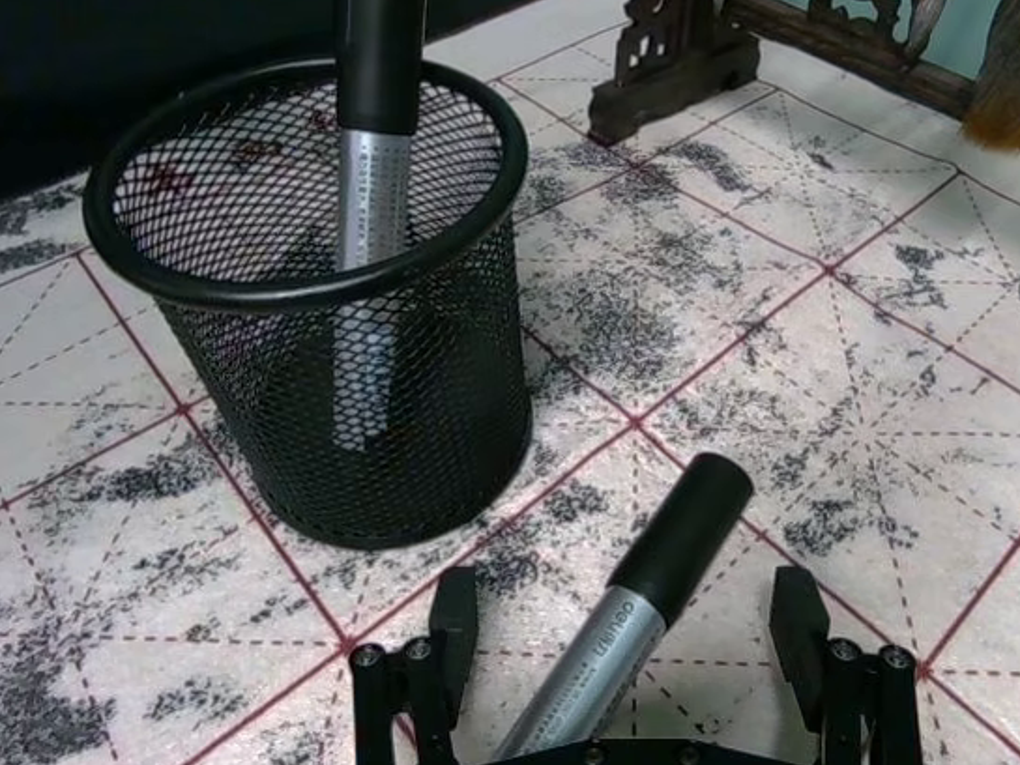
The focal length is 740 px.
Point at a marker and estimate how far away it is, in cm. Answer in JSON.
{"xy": [655, 580], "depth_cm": 17.6}
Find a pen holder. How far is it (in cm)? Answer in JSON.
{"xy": [210, 206], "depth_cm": 18.5}
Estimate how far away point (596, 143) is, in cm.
33.1
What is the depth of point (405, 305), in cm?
14.3
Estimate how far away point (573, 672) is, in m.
0.16
